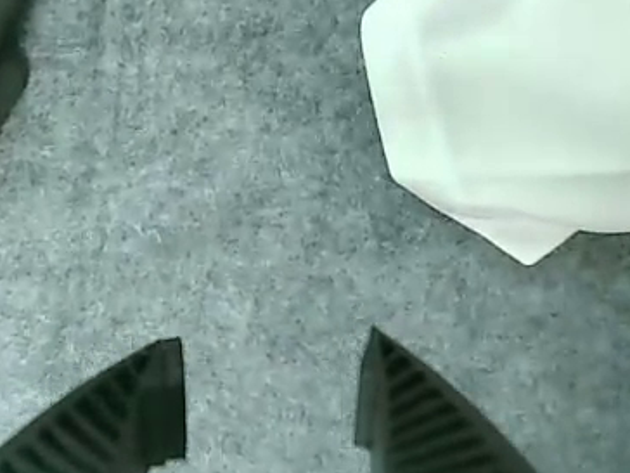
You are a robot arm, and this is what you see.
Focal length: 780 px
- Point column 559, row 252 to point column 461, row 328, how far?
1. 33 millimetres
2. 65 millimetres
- 1
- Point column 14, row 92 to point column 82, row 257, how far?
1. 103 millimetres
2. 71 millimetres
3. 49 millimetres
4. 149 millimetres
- 3
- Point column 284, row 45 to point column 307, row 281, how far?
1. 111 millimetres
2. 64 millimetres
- 2
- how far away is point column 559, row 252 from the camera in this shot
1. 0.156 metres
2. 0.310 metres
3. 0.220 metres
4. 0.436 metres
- 3
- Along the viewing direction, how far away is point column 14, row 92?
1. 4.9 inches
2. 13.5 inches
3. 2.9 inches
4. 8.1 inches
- 4
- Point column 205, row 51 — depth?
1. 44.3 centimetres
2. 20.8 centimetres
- 2
